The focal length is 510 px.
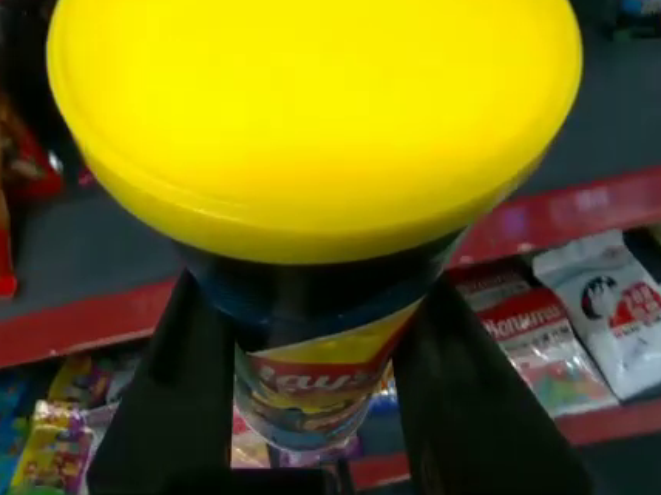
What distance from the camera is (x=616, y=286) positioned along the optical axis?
29.37 inches

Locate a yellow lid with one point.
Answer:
(315,107)

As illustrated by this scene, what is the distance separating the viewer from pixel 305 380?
90 mm

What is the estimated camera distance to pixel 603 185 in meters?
0.373

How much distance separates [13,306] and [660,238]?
87.4 cm

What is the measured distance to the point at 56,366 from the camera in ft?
2.749

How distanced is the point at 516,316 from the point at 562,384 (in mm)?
103

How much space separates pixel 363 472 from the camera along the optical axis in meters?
0.676

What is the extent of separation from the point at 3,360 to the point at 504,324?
2.014 ft

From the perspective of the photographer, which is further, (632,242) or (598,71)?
(632,242)

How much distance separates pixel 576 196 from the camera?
0.374 m

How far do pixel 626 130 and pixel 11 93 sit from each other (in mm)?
580

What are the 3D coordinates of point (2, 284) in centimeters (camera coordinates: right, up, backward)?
(-28.1, -3.2, -40.1)

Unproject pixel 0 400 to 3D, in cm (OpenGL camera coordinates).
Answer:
(-55.9, -26.1, -79.1)

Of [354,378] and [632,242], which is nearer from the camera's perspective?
[354,378]

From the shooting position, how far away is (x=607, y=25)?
1.721 ft

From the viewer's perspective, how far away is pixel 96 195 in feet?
1.590

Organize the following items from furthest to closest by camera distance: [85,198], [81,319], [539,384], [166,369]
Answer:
[539,384]
[85,198]
[81,319]
[166,369]
